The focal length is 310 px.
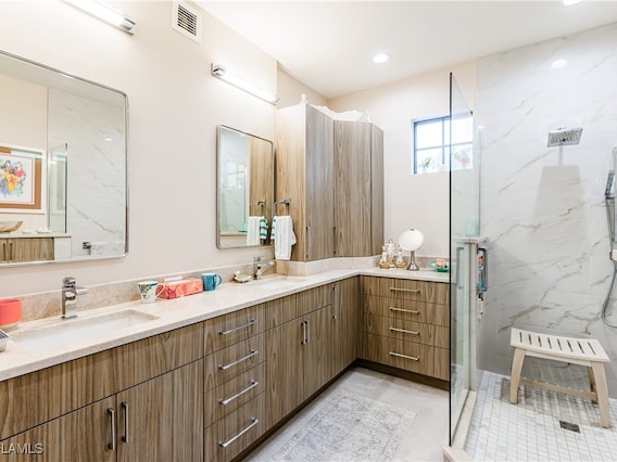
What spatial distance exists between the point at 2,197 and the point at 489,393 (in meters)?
3.25

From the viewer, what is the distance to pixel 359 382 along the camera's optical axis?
8.59 ft

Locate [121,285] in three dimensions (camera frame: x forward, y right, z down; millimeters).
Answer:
(1754, -1038, 305)

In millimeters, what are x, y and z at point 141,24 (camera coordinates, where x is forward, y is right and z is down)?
(1859, -980, -1221)

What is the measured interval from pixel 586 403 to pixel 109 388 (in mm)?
2995

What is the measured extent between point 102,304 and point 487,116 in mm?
3268

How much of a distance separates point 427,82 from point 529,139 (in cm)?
109

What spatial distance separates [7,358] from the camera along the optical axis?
1002mm

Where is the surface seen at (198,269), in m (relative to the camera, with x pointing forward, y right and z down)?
(2.19, -0.76, 0.27)

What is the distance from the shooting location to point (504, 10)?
2163 millimetres

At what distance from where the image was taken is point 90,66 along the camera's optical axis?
5.41 ft

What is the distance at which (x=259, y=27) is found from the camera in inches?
93.7

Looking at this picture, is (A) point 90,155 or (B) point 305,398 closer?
(A) point 90,155

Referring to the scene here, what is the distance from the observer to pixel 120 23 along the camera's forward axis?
1720 mm

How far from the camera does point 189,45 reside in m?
2.12

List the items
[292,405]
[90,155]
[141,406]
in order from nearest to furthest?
1. [141,406]
2. [90,155]
3. [292,405]

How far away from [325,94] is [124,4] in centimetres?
220

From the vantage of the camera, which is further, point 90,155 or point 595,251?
point 595,251

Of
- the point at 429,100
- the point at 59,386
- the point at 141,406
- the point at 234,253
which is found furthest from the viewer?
the point at 429,100

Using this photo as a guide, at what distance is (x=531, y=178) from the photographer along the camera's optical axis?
8.49 ft

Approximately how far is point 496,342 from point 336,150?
2.29 m

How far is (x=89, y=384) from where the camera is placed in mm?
1106

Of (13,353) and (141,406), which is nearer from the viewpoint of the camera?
(13,353)
